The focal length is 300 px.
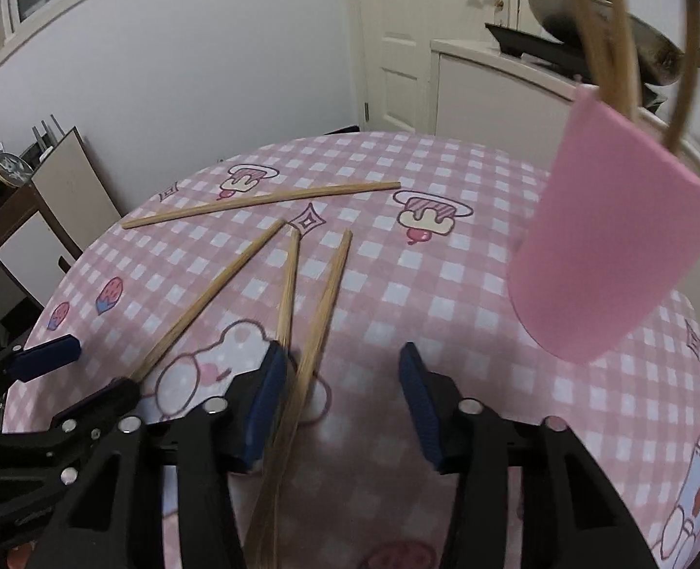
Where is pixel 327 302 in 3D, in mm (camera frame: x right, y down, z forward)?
(-10, 8, 141)

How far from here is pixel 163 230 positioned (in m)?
0.191

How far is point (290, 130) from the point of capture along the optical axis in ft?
4.392

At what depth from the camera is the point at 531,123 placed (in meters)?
0.289

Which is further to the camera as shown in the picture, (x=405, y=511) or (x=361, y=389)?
(x=361, y=389)

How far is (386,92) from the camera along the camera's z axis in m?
1.162

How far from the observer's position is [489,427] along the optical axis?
0.068m

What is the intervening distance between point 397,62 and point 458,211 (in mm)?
1188

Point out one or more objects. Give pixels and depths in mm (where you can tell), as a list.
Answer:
- pink cup [605, 249]
- chopstick [327, 309]: 139 mm

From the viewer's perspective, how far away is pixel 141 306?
5.89 inches

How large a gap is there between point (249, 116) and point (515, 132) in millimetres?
1236

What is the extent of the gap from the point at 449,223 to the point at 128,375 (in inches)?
7.90

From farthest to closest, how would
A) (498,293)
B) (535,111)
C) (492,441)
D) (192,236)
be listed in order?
(535,111) > (192,236) > (498,293) > (492,441)

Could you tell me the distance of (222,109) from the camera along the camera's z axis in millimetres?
1084

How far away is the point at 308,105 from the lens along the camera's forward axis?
1281 millimetres

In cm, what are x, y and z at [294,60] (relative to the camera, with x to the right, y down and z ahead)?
(-24.3, -99.8, 106.2)

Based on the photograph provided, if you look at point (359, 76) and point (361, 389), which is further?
point (359, 76)

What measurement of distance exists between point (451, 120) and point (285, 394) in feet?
1.508
